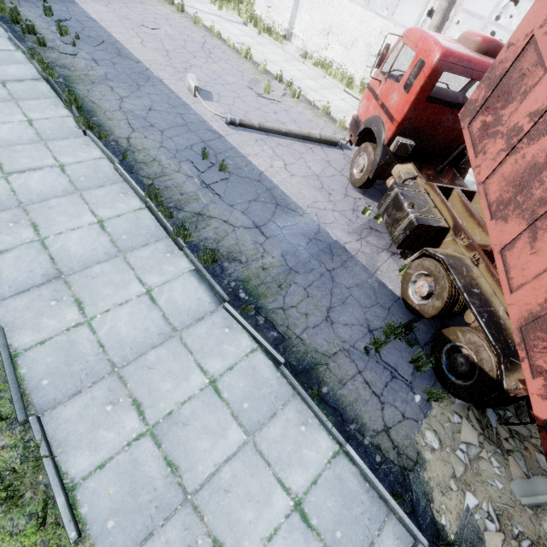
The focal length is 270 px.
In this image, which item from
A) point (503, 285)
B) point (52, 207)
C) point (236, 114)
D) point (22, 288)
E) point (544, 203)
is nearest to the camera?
point (544, 203)

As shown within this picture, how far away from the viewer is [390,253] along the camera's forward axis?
7207 mm

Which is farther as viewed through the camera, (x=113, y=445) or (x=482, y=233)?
(x=482, y=233)

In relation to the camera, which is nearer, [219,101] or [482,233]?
[482,233]

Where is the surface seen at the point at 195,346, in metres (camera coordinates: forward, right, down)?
(4.59, -1.31, 1.23)

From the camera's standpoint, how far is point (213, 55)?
12.3m

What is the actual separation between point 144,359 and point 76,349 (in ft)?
3.21

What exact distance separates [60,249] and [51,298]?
104 centimetres

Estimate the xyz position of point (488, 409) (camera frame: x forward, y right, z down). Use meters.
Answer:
(5.14, 4.04, 2.56)

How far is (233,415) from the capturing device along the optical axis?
13.5ft

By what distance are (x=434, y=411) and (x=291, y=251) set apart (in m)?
4.14

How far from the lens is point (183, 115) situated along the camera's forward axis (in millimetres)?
8734

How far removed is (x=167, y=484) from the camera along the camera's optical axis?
11.5ft

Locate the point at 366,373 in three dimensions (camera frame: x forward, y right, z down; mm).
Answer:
(5047, 1711, 1837)

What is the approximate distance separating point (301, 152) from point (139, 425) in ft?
28.3

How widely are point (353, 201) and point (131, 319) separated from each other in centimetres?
668

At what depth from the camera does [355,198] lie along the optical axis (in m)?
8.31

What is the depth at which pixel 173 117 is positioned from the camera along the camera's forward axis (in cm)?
853

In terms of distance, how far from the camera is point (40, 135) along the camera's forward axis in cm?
665

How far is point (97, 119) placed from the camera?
7559 mm

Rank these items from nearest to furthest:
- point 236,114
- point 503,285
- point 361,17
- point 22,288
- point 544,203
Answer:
point 544,203 → point 503,285 → point 22,288 → point 236,114 → point 361,17

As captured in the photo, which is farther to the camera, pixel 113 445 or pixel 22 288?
pixel 22 288

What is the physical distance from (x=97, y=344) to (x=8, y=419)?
1259mm
